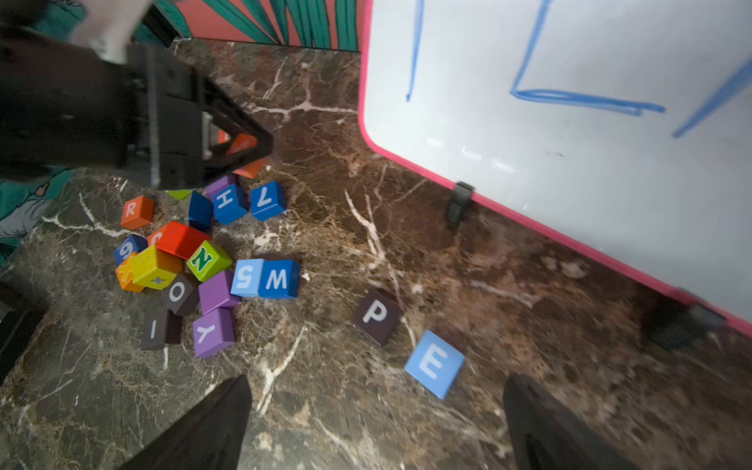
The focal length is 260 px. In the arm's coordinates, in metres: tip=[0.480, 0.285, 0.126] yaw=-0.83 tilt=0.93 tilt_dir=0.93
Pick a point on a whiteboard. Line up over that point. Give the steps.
Whiteboard: pixel (581, 106)
Going straight down, the gripper lands at: (411, 384)
Gap right in the image ≈ 0.108 m
Gap up in the image ≈ 0.124 m
Image right, in the arm's axes = (cos(yaw), sin(yaw)) = (cos(-0.83), sin(-0.83)) = (0.675, -0.738)
Image up, in the arm's axes = (-sin(yaw), cos(yaw)) = (0.738, 0.675)
Move = gap right × image right + gap up × image up = 0.108 × (0.675, -0.738) + 0.124 × (0.738, 0.675) = (0.164, 0.004) m
New position = tip + move = (0.480, 0.285) + (0.164, 0.004) = (0.644, 0.289) m
Distance to move = √(0.164² + 0.004²) = 0.164 m
Lined up before the move (within 0.02 m)? 0.164 ≥ 0.02, so no
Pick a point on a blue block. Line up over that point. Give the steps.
Blue block: pixel (434, 364)
Going straight down, the gripper lands at: (411, 384)
Gap right in the image ≈ 0.019 m
Gap up in the image ≈ 0.011 m
Image right, in the arm's axes = (cos(yaw), sin(yaw)) = (cos(-0.83), sin(-0.83)) = (0.675, -0.738)
Image up, in the arm's axes = (-sin(yaw), cos(yaw)) = (0.738, 0.675)
Move = gap right × image right + gap up × image up = 0.019 × (0.675, -0.738) + 0.011 × (0.738, 0.675) = (0.021, -0.007) m
New position = tip + move = (0.480, 0.285) + (0.021, -0.007) = (0.501, 0.278) m
Distance to move = √(0.021² + (-0.007)²) = 0.022 m
Lined up before the move (within 0.02 m)? 0.022 ≥ 0.02, so no
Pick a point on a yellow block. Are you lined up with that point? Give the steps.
Yellow block: pixel (158, 266)
Going straight down, the gripper lands at: (411, 384)
Gap right in the image ≈ -0.236 m
Gap up in the image ≈ 0.093 m
Image right, in the arm's axes = (cos(yaw), sin(yaw)) = (cos(-0.83), sin(-0.83)) = (0.675, -0.738)
Image up, in the arm's axes = (-sin(yaw), cos(yaw)) = (0.738, 0.675)
Move = gap right × image right + gap up × image up = -0.236 × (0.675, -0.738) + 0.093 × (0.738, 0.675) = (-0.091, 0.237) m
New position = tip + move = (0.480, 0.285) + (-0.091, 0.237) = (0.389, 0.522) m
Distance to move = √((-0.091)² + 0.237²) = 0.254 m
Lined up (within 0.02 m)? 0.254 ≥ 0.02, so no
